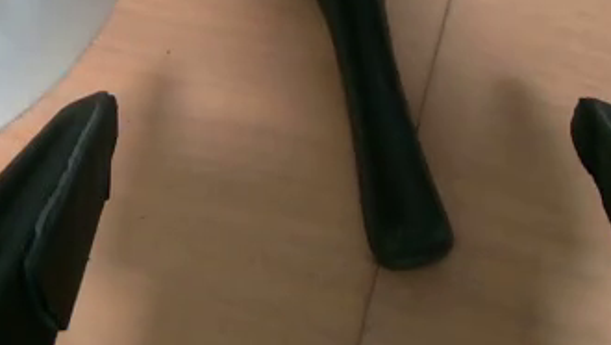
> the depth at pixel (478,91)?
From the lens, pixel (478,91) is about 17.6 cm away.
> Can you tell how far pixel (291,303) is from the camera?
From the viewpoint of this photo, pixel (291,303) is 15.2 cm away.
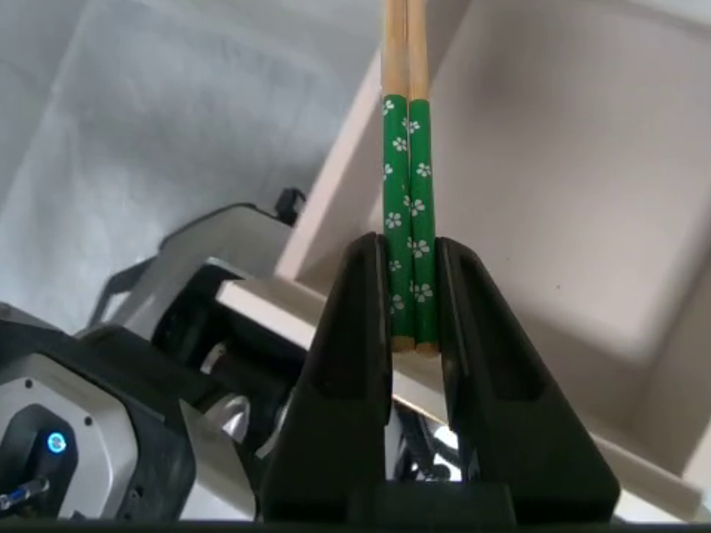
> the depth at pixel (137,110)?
From the lens, pixel (137,110) is about 103.8 cm away.
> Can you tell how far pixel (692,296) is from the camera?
From the viewpoint of this photo, pixel (692,296) is 43.4 cm away.
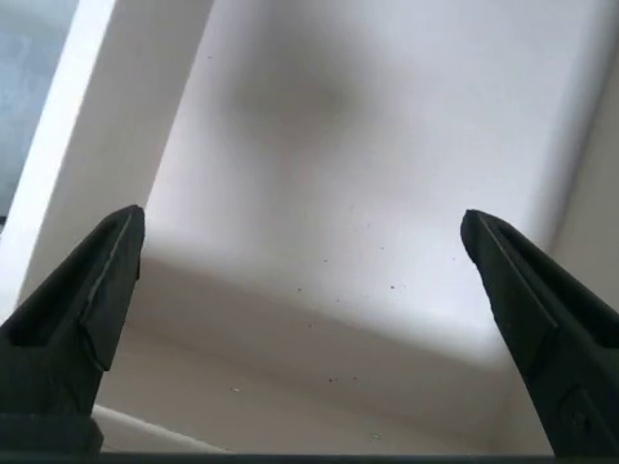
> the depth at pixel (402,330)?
From the lens, pixel (402,330) is about 35.1 cm away.
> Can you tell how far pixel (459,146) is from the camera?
From the viewpoint of this photo, pixel (459,146) is 34.8 cm away.
